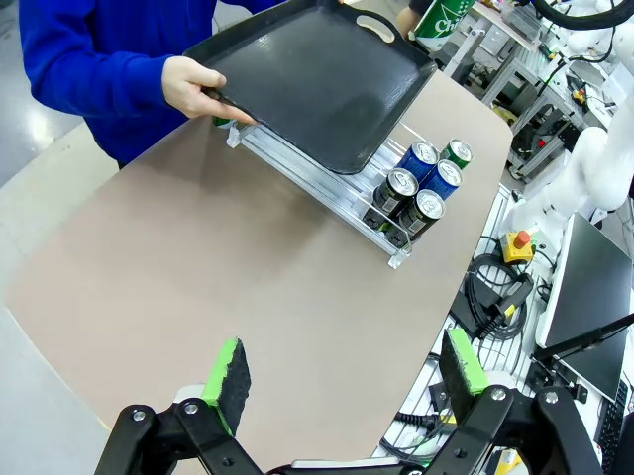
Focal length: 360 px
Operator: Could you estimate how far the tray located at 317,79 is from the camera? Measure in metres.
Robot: 0.53
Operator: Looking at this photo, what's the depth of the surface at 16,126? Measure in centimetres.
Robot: 140
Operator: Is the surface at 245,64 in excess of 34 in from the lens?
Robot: No.
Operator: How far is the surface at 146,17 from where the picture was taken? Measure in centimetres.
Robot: 48
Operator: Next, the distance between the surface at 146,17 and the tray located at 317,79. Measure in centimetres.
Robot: 32
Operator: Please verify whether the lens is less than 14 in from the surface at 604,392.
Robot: No.
